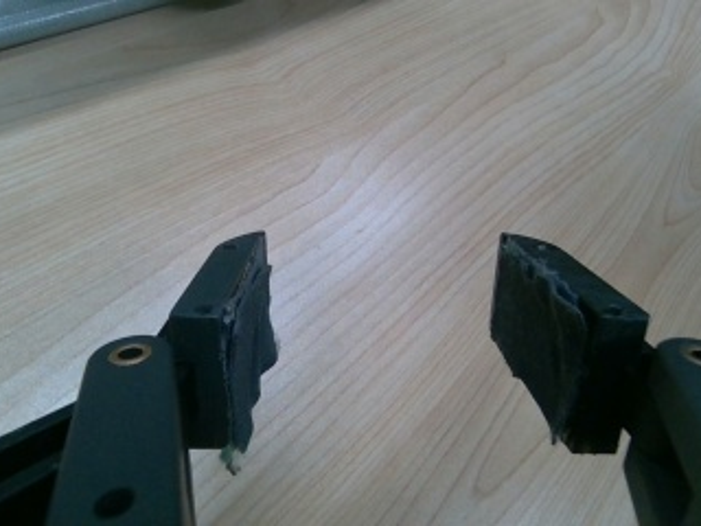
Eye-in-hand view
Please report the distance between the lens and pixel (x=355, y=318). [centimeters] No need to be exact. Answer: 17
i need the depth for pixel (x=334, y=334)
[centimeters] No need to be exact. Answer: 17
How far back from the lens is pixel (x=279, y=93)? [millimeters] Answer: 219
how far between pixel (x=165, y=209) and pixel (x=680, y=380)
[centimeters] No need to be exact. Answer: 16
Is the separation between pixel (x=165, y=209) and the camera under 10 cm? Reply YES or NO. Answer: NO
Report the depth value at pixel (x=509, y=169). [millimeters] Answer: 239
